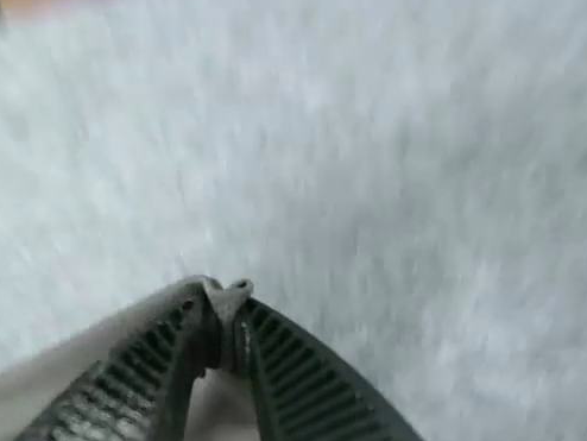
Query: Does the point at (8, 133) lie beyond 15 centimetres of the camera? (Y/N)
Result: Y
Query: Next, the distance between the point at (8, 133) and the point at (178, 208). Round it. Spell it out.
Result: fifteen centimetres
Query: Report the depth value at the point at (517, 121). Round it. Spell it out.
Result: twenty-eight centimetres
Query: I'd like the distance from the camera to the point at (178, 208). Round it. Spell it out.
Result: thirty-two centimetres
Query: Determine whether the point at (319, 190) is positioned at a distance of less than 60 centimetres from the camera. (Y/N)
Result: Y
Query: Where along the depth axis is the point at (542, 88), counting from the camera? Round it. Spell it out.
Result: twenty-eight centimetres
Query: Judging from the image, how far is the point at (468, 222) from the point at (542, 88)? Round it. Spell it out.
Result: eight centimetres
